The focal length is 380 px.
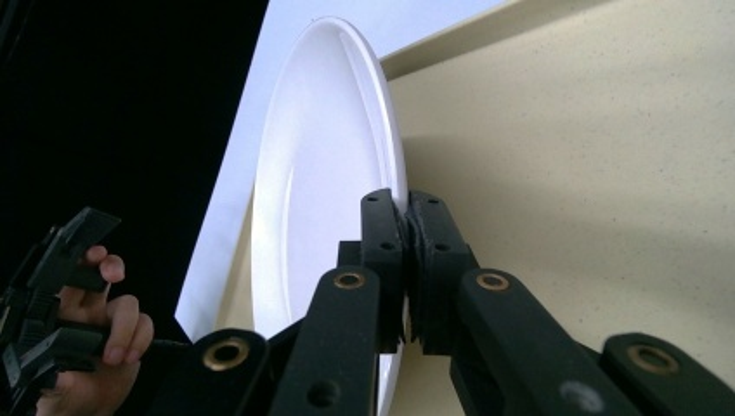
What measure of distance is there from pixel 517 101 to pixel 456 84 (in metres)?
0.04

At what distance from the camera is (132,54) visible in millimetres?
910

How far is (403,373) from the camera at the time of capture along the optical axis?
0.17 metres

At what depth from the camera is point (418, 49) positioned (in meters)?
0.20

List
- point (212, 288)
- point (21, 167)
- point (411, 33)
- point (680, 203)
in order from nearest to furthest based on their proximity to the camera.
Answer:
point (680, 203)
point (411, 33)
point (212, 288)
point (21, 167)

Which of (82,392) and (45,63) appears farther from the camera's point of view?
(45,63)

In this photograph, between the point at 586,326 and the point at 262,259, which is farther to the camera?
the point at 262,259

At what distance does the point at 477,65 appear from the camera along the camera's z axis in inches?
6.98

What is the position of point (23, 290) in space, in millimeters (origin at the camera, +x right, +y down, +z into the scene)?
(-255, 61, 278)

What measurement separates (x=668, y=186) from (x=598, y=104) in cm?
3.6

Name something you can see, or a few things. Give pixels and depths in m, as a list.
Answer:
- plate [321, 174]: 0.213 m
- tray [564, 130]: 0.135 m

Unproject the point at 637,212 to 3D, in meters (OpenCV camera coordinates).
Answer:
(0.079, 0.001, 0.110)

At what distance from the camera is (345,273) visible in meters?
0.07

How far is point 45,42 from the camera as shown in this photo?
0.84m

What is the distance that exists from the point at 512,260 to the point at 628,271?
0.04 m

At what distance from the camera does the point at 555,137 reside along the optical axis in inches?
5.38

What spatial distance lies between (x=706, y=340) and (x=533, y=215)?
0.191ft

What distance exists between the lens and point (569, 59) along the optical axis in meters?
0.14
